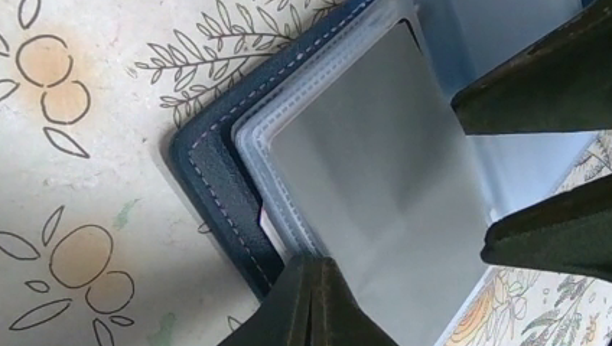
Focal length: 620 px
Question: Camera-to-point at column 319, row 229 range? Report lengths in centimeters. Round it. Return JSON.
Answer: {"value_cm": 15}

Question: Camera-to-point at column 508, row 241 range? Report lengths in centimeters. Round it. Return JSON.
Answer: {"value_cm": 14}

Question: Camera-to-point at column 306, row 327 range? Report lengths in centimeters. Round it. Return JSON.
Answer: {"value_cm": 10}

Question: Camera-to-point at column 256, row 222 range? Report lengths in centimeters. Round it. Return JSON.
Answer: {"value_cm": 14}

Question: Camera-to-point at column 419, row 80 range? Report lengths in centimeters. Round it. Return JSON.
Answer: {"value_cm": 17}

Question: Camera-to-point at column 569, row 313 range? Report lengths in centimeters. Round it. Return JSON.
Answer: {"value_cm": 26}

Question: What's the distance from my viewpoint to the point at column 589, row 250? Report lengths in centimeters. Round it. Return JSON.
Answer: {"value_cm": 14}

